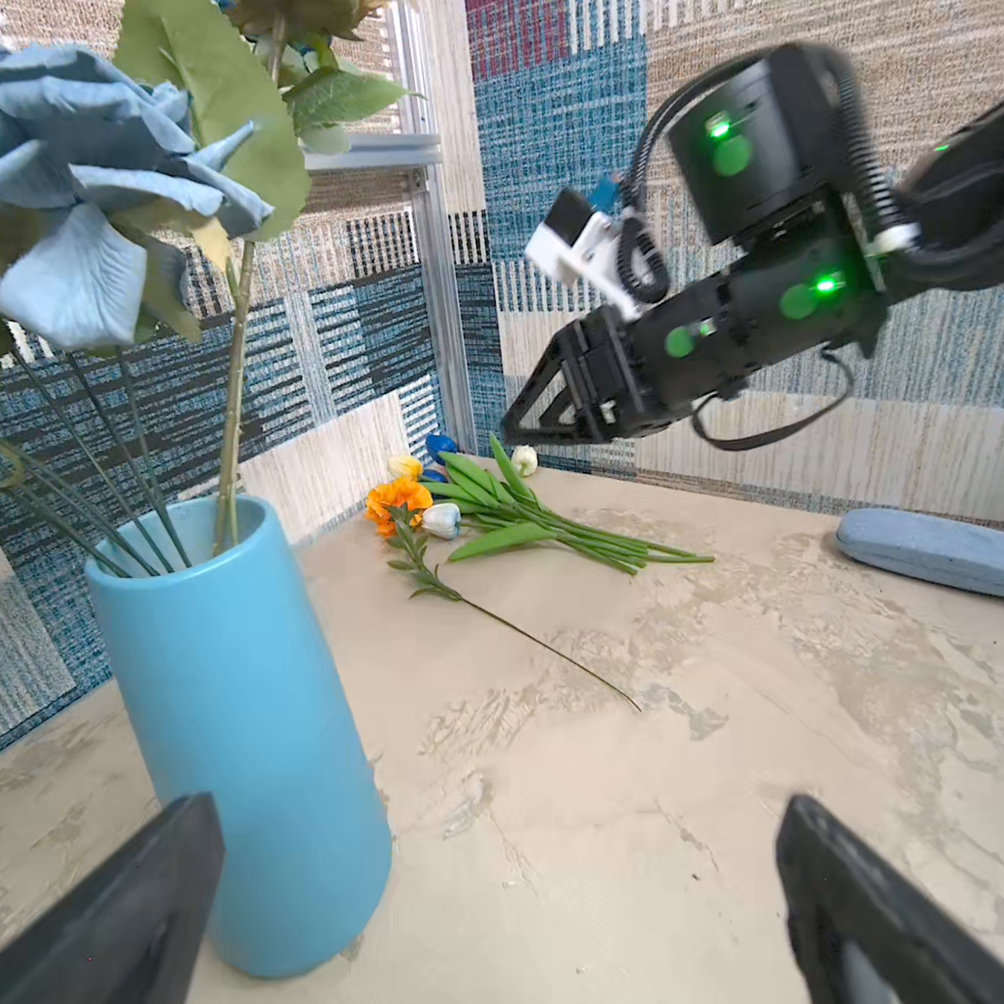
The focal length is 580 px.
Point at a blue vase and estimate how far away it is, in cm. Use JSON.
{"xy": [224, 667], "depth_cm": 22.5}
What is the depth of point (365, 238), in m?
0.72
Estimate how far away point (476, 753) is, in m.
0.40
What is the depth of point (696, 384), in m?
0.32
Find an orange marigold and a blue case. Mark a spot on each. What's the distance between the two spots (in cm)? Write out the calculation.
Orange marigold: pixel (396, 495), depth: about 65.3 cm
Blue case: pixel (979, 559), depth: about 46.1 cm
Offset in the image plane: about 50.2 cm
Depth offset = 65.3 - 46.1 = 19.2 cm
Distance = sqrt(offset in the image plane^2 + depth offset^2) = sqrt(50.2^2 + 19.2^2) = 53.7 cm
